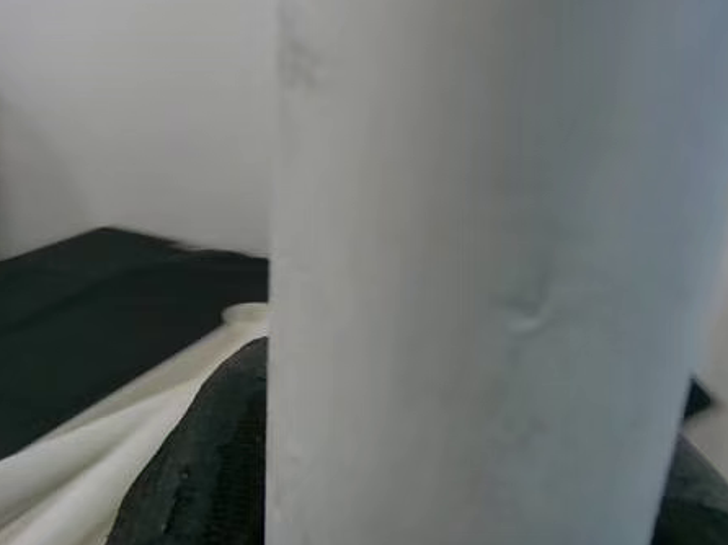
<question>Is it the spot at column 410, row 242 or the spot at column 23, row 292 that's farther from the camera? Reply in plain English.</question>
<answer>Of the two, the spot at column 410, row 242 and the spot at column 23, row 292, the farther is the spot at column 23, row 292.</answer>
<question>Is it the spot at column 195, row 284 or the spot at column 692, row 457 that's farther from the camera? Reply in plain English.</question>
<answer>Of the two, the spot at column 195, row 284 and the spot at column 692, row 457, the farther is the spot at column 195, row 284.</answer>
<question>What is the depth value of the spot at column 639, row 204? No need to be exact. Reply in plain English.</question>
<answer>The depth of the spot at column 639, row 204 is 6 centimetres.</answer>
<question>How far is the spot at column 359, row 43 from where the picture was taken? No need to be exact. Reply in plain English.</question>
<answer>The picture puts the spot at column 359, row 43 at a depth of 6 centimetres.</answer>
